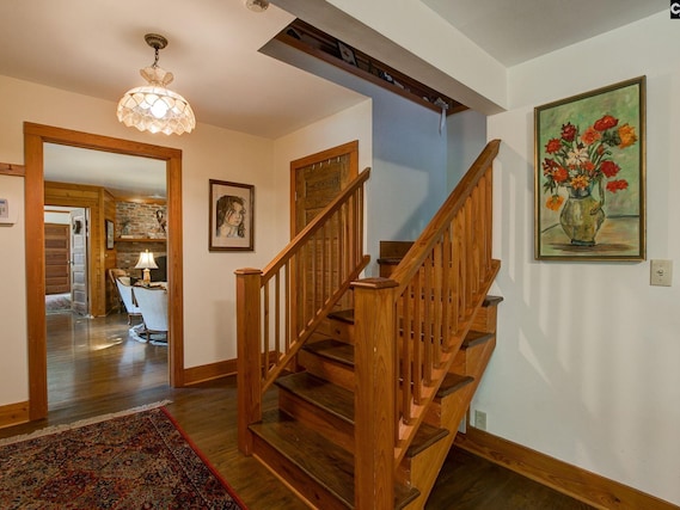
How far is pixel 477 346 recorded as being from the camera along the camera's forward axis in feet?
6.82

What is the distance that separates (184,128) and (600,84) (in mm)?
2353

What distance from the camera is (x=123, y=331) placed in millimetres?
5360

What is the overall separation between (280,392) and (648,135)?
8.12 feet

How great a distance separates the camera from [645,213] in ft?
5.73

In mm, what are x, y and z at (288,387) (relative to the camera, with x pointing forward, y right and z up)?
(2207, -332, -842)

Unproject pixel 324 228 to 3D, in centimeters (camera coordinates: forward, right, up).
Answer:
(270, -13, 20)

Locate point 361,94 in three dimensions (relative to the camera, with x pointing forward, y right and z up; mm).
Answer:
(2786, 164, 1272)

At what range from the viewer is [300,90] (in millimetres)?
2658

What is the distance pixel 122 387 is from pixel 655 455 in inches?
147

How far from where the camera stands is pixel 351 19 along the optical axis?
1350mm

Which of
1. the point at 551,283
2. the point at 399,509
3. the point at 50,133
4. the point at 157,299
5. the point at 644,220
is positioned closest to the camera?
the point at 399,509

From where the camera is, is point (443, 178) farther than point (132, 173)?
No

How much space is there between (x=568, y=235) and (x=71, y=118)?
352cm

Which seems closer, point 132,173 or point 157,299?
point 157,299

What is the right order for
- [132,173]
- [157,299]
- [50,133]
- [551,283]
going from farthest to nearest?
[132,173], [157,299], [50,133], [551,283]

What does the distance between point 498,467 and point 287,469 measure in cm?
127

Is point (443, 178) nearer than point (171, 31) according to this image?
No

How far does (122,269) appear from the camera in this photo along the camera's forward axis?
25.1 feet

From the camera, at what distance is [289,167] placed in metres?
3.63

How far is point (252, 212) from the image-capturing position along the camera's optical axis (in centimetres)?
369

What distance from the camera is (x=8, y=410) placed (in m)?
2.36

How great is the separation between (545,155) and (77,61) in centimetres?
294
